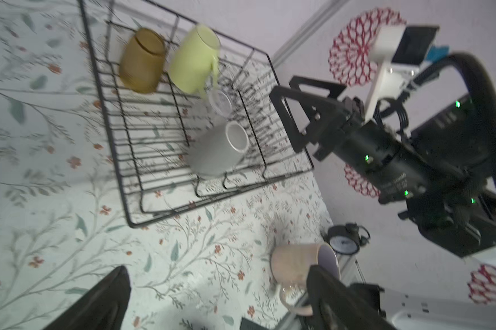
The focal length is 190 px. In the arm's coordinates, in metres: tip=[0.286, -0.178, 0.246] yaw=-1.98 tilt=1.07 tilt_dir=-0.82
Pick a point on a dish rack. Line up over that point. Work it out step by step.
Dish rack: pixel (153, 130)
Where the gripper would land: (125, 271)
Error right in the picture ≈ 0.000 m
Error up in the picture ≈ 0.223 m
Picture right, in the arm's axes = (cos(yaw), sin(yaw)) = (cos(-1.98), sin(-1.98)) = (-0.398, -0.917)
Picture up, in the arm's axes = (-sin(yaw), cos(yaw)) = (0.917, -0.398)
Move = error right * picture right + error up * picture up = 0.000 * (-0.398, -0.917) + 0.223 * (0.917, -0.398) = (0.204, -0.089) m
Goal = tip + move = (0.286, -0.178) + (0.204, -0.089) = (0.490, -0.267) m
Distance to move = sqrt(0.204^2 + (-0.089)^2) = 0.223 m
Lined up before the move (within 0.02 m)? 0.223 >= 0.02, so no
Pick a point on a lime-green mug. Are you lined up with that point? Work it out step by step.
Lime-green mug: pixel (195, 61)
Where the gripper would land: (125, 271)
Error right in the picture ≈ 0.032 m
Error up in the picture ≈ 0.332 m
Picture right, in the arm's axes = (cos(yaw), sin(yaw)) = (cos(-1.98), sin(-1.98)) = (-0.398, -0.917)
Picture up, in the arm's axes = (-sin(yaw), cos(yaw)) = (0.917, -0.398)
Move = error right * picture right + error up * picture up = 0.032 * (-0.398, -0.917) + 0.332 * (0.917, -0.398) = (0.292, -0.161) m
Goal = tip + move = (0.286, -0.178) + (0.292, -0.161) = (0.578, -0.339) m
Distance to move = sqrt(0.292^2 + (-0.161)^2) = 0.333 m
Lined up (within 0.02 m)? 0.333 >= 0.02, so no
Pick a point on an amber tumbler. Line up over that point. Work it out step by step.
Amber tumbler: pixel (144, 57)
Where the gripper would land: (125, 271)
Error right in the picture ≈ -0.051 m, after correcting for the viewing angle (in raw pixels, the point is right of the landing spot)
Error up in the picture ≈ 0.276 m
Picture right, in the arm's axes = (cos(yaw), sin(yaw)) = (cos(-1.98), sin(-1.98)) = (-0.398, -0.917)
Picture up, in the arm's axes = (-sin(yaw), cos(yaw)) = (0.917, -0.398)
Move = error right * picture right + error up * picture up = -0.051 * (-0.398, -0.917) + 0.276 * (0.917, -0.398) = (0.273, -0.063) m
Goal = tip + move = (0.286, -0.178) + (0.273, -0.063) = (0.559, -0.241) m
Distance to move = sqrt(0.273^2 + (-0.063)^2) = 0.280 m
Lined up before the move (within 0.02 m)? 0.280 >= 0.02, so no
